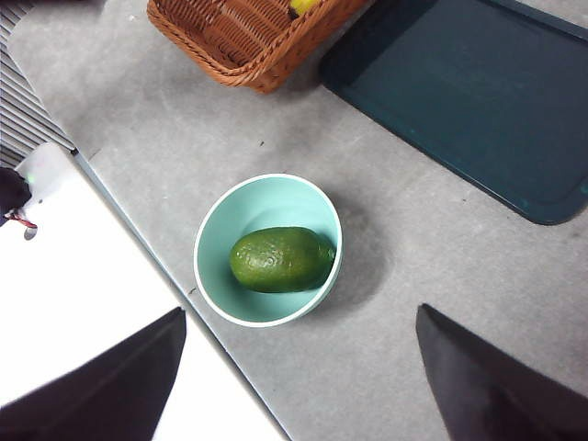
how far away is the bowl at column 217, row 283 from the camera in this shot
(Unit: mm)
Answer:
Depth: 328 millimeters.
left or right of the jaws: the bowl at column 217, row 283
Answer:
Left, that's it.
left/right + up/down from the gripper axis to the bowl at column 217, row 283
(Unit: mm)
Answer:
Move the gripper 67 millimeters to the left and 94 millimeters down.
